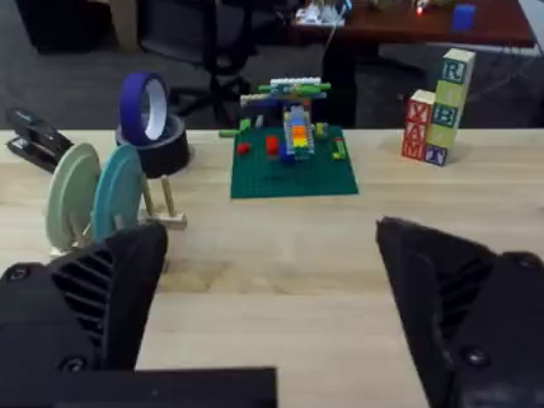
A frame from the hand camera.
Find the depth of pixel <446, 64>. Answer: Roughly 54.2 cm.
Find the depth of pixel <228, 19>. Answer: Roughly 191.4 cm.
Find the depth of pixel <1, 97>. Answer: Roughly 274.2 cm.
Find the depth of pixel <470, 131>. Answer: Roughly 68.2 cm.
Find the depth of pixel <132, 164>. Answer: Roughly 47.2 cm.
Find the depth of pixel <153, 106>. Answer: Roughly 63.9 cm.
